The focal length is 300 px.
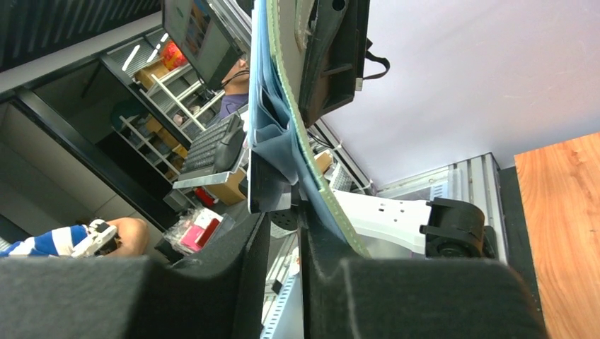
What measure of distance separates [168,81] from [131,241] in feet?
11.91

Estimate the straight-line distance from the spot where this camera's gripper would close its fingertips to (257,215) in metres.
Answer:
0.03

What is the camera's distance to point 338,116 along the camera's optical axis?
0.73 m

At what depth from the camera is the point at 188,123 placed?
432.8cm

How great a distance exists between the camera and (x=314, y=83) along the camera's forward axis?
16.6 centimetres

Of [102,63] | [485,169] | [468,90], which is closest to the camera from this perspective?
[468,90]

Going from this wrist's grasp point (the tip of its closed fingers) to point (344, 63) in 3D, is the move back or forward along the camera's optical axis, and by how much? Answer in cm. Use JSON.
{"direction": "forward", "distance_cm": 5.6}

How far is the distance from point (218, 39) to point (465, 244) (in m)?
0.52

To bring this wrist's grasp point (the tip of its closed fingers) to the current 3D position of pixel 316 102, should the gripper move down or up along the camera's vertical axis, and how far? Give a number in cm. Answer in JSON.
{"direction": "up", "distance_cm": 5.7}

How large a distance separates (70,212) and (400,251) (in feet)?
14.59

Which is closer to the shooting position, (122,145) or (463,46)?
(463,46)

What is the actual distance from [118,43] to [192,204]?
243.7 centimetres

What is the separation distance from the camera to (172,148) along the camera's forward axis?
178.90 inches

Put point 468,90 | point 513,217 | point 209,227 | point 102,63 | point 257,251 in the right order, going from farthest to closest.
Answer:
point 102,63 > point 209,227 > point 468,90 > point 513,217 > point 257,251

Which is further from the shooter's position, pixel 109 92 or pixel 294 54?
pixel 109 92

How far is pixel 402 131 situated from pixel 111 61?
461.1cm

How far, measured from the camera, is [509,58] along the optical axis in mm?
528

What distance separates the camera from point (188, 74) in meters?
4.32

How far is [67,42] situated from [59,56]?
0.21 metres

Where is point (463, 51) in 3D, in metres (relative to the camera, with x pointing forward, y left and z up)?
(0.547, -0.302, 0.210)

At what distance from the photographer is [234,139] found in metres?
0.58

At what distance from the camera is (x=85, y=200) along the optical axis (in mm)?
3806

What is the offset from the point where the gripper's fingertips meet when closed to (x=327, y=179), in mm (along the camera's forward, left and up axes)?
(736, -95, -13)

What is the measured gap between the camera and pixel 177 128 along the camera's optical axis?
4343 mm

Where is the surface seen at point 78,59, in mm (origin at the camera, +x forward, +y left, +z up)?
(3629, 2640, 1305)

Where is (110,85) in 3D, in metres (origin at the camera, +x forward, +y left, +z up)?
(4.238, 2.629, 1.163)

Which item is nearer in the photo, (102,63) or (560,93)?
(560,93)
